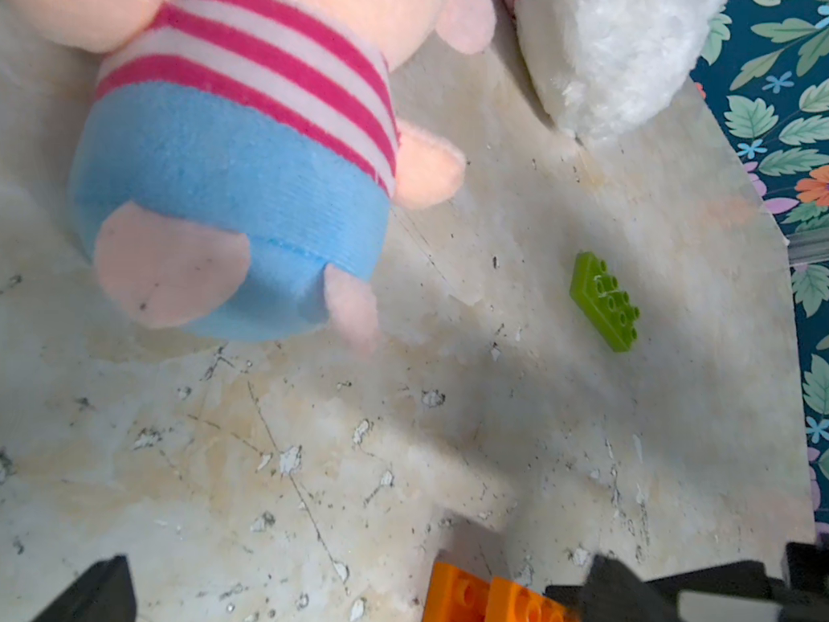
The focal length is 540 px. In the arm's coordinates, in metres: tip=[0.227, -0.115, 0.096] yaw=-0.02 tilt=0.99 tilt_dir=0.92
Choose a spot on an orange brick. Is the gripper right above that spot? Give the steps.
Orange brick: pixel (459, 594)
Spot straight below the gripper: (168, 531)
Error right in the picture ≈ 0.118 m
Error up in the picture ≈ -0.032 m
Picture right, in the arm's axes = (cos(yaw), sin(yaw)) = (cos(-0.02), sin(-0.02)) = (1.000, -0.020)
Picture up, in the arm's axes = (-sin(yaw), cos(yaw)) = (0.020, 1.000)
Move = error right · picture right + error up · picture up = 0.118 · (1.000, -0.020) + (-0.032) · (0.020, 1.000) = (0.117, -0.034) m
New position = tip + move = (0.227, -0.115) + (0.117, -0.034) = (0.344, -0.149) m
Length of the move = √(0.117² + (-0.034)²) = 0.122 m
Lined up (within 0.02 m)? 0.122 ≥ 0.02, so no
